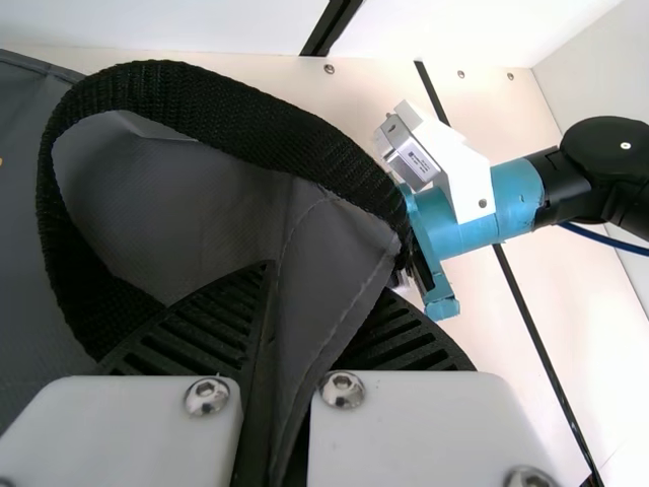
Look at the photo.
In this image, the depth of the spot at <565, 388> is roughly 515 millimetres.
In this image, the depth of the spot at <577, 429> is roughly 501 millimetres.
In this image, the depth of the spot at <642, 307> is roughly 666 millimetres.
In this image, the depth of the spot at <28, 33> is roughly 337 millimetres.
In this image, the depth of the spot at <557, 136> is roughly 708 millimetres.
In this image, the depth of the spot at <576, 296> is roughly 588 millimetres.
